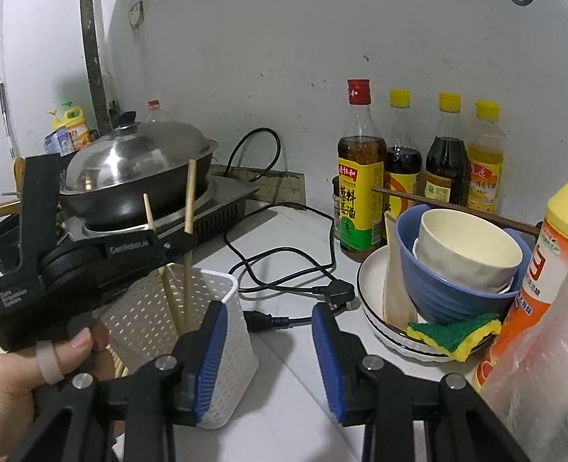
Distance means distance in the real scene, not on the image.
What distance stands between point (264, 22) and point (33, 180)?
1.736ft

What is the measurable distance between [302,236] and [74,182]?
419mm

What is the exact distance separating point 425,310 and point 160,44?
3.003ft

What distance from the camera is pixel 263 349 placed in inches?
11.87

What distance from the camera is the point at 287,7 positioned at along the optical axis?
415 millimetres

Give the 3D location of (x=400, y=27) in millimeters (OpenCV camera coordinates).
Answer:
(185, -312, 327)

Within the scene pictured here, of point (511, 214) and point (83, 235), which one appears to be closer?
point (511, 214)

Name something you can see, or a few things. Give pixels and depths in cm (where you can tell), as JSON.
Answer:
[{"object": "held chopstick", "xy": [190, 197]}, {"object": "sponge", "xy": [452, 330], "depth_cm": 20.0}, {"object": "holder", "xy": [152, 308], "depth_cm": 24.0}, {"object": "orange bottle", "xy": [559, 257]}]

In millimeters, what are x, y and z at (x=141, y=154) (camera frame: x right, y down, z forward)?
(-220, -119, 391)

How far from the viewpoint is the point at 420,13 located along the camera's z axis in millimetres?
296

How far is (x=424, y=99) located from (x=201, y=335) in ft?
1.445

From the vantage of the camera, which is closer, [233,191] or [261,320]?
[261,320]

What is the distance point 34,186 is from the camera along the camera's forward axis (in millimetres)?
120

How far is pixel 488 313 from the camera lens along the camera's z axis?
0.189 metres

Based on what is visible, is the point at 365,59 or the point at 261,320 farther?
the point at 365,59

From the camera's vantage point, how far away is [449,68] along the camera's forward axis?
0.316 meters

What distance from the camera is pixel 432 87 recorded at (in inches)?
13.78

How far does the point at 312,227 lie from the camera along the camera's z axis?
540mm
